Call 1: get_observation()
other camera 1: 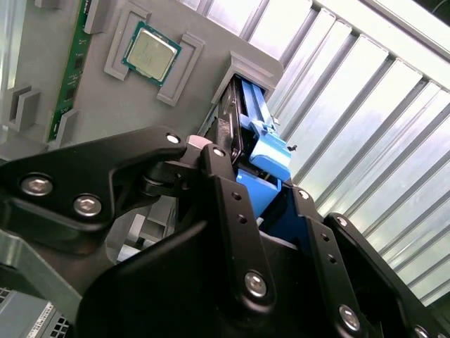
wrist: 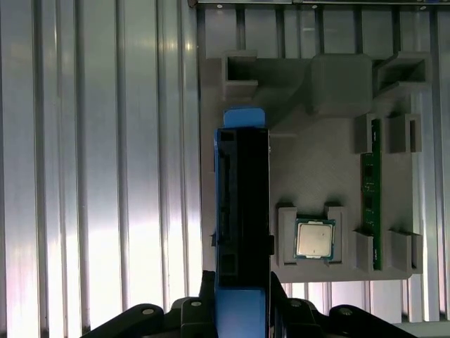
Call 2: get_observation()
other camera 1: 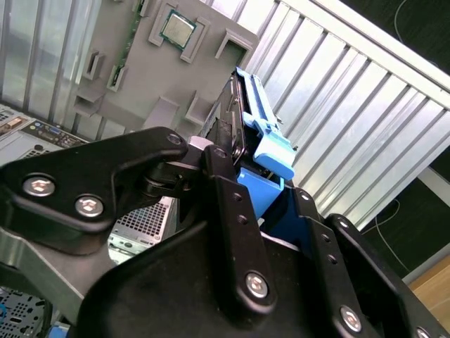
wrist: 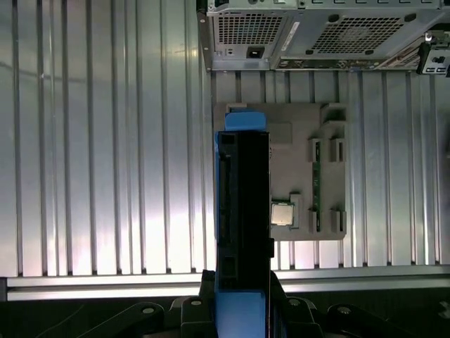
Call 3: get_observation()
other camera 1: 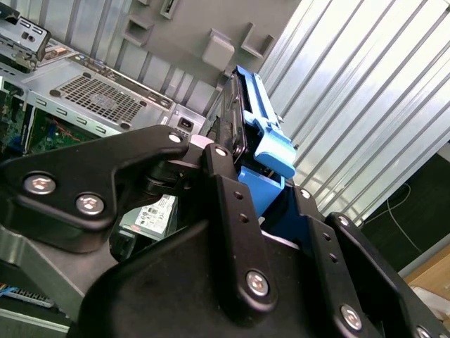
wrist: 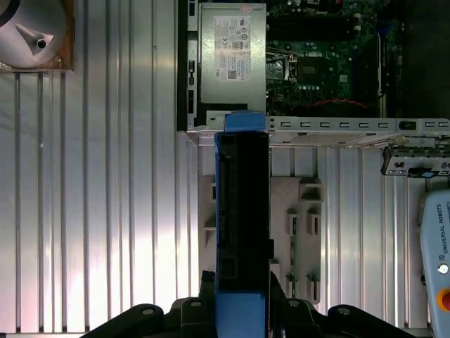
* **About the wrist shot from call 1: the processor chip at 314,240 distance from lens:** 25.6 cm
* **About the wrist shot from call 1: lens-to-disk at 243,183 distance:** 11.8 cm
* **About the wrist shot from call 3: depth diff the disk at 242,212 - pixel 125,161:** -35.5 cm
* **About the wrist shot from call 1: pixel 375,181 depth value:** 24.9 cm
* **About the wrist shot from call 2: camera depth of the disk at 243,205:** 12.0 cm
